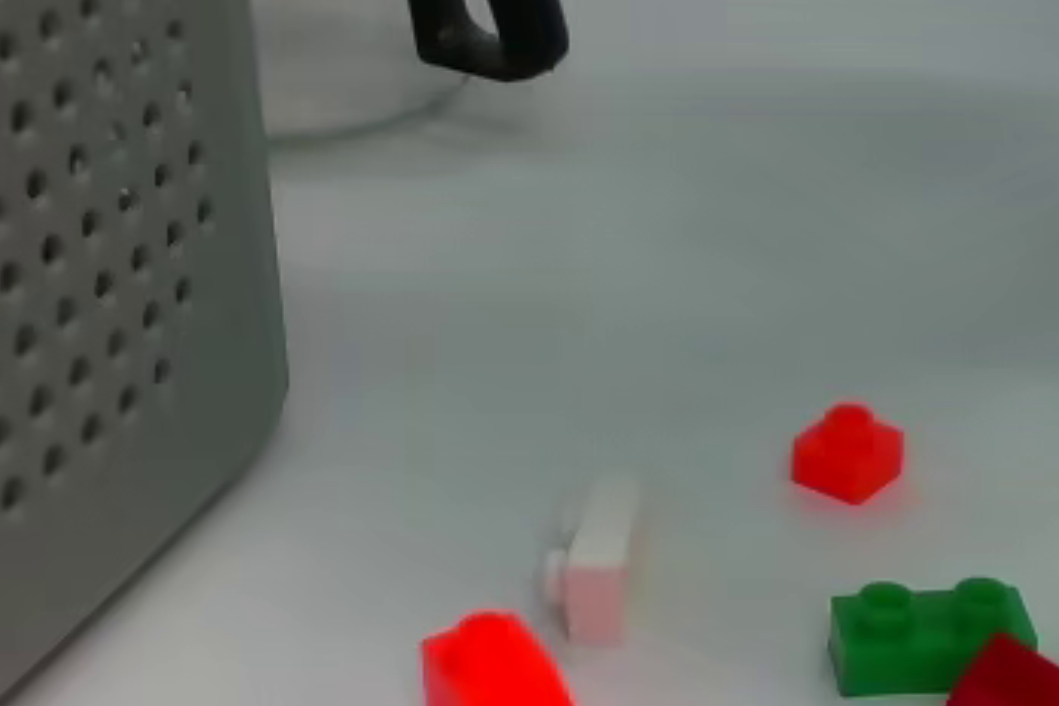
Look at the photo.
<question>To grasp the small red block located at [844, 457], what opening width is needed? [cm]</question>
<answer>1.9 cm</answer>
